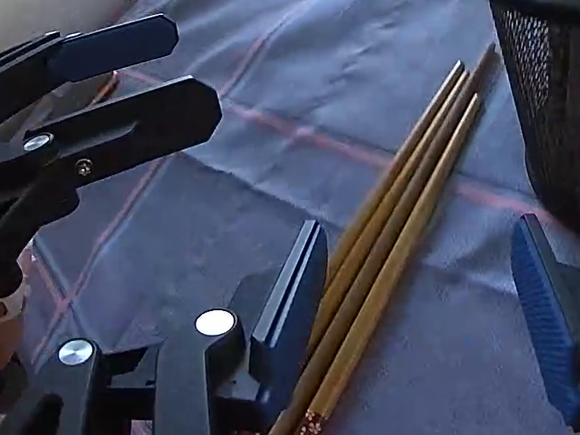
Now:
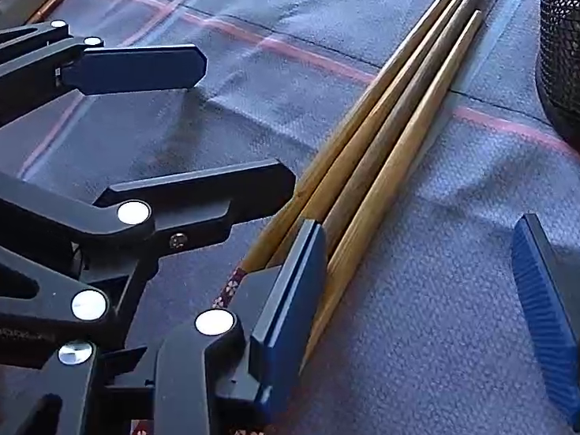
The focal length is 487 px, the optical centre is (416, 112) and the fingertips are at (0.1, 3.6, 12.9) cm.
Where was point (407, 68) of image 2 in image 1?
[417, 151]
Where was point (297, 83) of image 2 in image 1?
[326, 170]
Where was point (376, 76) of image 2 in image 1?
[391, 160]
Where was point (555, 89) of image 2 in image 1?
[536, 169]
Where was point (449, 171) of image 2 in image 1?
[451, 242]
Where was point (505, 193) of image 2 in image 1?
[497, 260]
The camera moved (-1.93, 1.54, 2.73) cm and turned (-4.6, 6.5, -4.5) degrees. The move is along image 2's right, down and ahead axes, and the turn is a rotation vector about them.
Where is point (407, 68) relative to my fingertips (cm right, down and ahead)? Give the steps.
In image 1: (417, 151)
Lens distortion: small
Corrected for the turn = (417, 151) rotated by (4.6, -6.5, 4.5) degrees = (360, 110)
Parallax in x = 360 - 407 = -47 px
Pixels from centre = 360 - 416 = -56 px
Depth = (focal length · move right - pixels from centre · move ahead) / parallax = (487 · (-1.93) - (-56) · 2.73) / (-47) = (-939.91 - (-152.88)) / (-47) = -787.03 / (-47) = 16.7 cm
Right of the camera = (x - centre x) · depth / focal length = (407 - 416) · 16.7 / 487 = -0.3 cm
Down from the camera = (y - centre y) · depth / focal length = (68 - 112) · 16.7 / 487 = -1.5 cm
Offset = (right, down, depth) - fingertips = (-0.3, -1.5, 16.7) - (0.1, 3.6, 12.9) = (-0.4, -5.1, 3.8) cm
Is that point where the fingertips would close? no
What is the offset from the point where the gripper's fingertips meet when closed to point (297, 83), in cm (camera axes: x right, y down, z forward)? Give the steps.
In image 1: (326, 170)
Lens distortion: small
Corrected for the turn = (326, 170) rotated by (4.6, -6.5, 4.5) degrees = (265, 122)
Parallax in y = 122 - 83 = 39 px
Pixels from centre = 122 - 112 = 10 px
Depth = (focal length · move down - pixels from centre · move ahead) / parallax = (487 · 1.54 - 10 · 2.73) / 39 = (749.98 - 27.3) / 39 = 722.68 / 39 = 18.5 cm
Right of the camera = (x - centre x) · depth / focal length = (297 - 416) · 18.5 / 487 = -4.5 cm
Down from the camera = (y - centre y) · depth / focal length = (83 - 112) · 18.5 / 487 = -1.1 cm
Offset = (right, down, depth) - fingertips = (-4.5, -1.1, 18.5) - (0.1, 3.6, 12.9) = (-4.6, -4.7, 5.6) cm
Is that point where the fingertips would close? no
